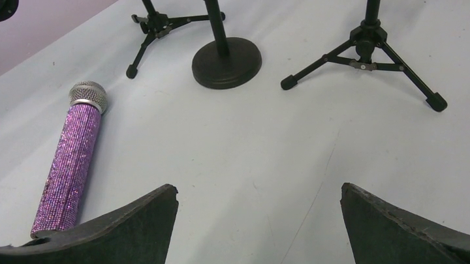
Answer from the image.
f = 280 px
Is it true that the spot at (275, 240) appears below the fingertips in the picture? Yes
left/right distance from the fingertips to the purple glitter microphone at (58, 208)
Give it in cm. Left by 22 cm
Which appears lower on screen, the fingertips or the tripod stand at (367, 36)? The fingertips
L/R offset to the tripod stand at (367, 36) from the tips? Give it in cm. Right by 13 cm
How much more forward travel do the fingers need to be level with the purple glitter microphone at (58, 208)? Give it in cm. 7 cm
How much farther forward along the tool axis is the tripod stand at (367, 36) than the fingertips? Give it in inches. 9 in
